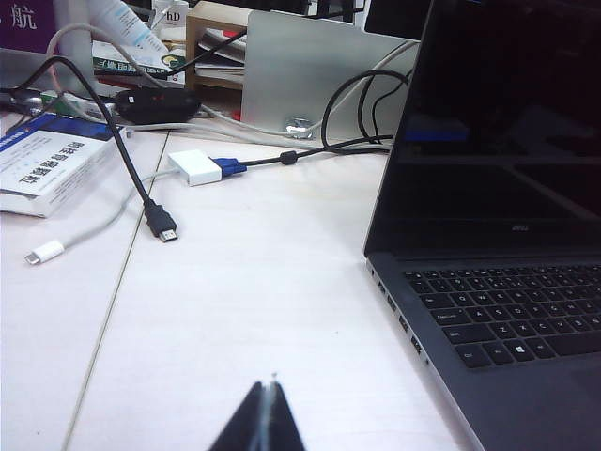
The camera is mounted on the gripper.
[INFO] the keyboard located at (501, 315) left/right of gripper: Right.
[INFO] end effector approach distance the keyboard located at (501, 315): 7.8 in.
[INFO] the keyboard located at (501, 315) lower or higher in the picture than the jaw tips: Higher.
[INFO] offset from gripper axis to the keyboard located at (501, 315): Right: 6.3 in, down: 5.7 in.
